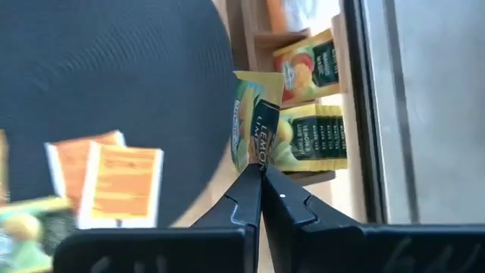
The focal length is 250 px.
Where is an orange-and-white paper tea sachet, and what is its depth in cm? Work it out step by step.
Position in the image: (123, 174)
Opposite edges: (85, 185), (158, 192)
Size in the image = √((158 − 85)² + (192 − 185)²) = 73 px
Actual size ≈ 6.8 cm
Distance = focal length × actual size ÷ size in the image = 250 × 6.8 ÷ 73 = 23.3 cm
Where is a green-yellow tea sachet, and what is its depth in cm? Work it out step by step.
Position in the image: (311, 149)
Opposite edges: (308, 105), (308, 171)
Size in the image = 171 − 105 = 66 px
Actual size ≈ 6.5 cm
Distance = focal length × actual size ÷ size in the image = 250 × 6.5 ÷ 66 = 24.6 cm
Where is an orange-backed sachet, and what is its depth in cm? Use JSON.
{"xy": [68, 152], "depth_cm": 23.2}
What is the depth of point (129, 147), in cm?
24.8
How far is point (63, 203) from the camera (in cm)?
22.8
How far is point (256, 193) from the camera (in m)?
0.077
